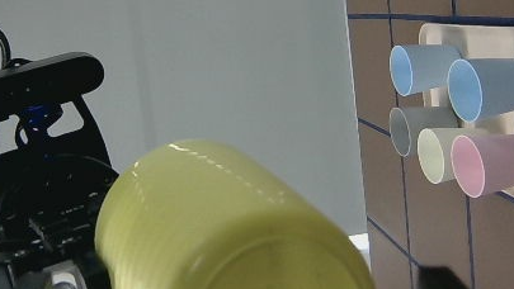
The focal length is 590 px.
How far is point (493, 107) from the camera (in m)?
0.678
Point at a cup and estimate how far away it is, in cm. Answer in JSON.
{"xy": [485, 86], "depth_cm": 67.4}
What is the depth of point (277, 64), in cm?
215.2
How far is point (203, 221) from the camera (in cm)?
16.0
